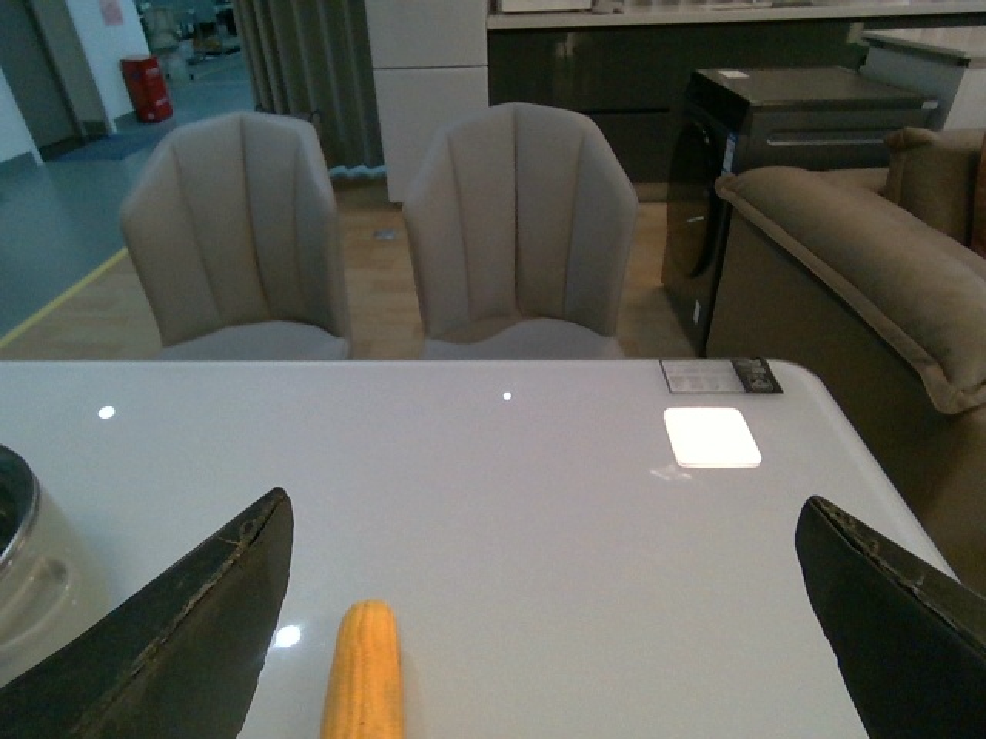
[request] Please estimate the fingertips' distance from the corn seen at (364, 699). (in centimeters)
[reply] 33.4
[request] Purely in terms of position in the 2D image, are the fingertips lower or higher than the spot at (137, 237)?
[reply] lower
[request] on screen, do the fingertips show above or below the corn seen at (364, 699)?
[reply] above
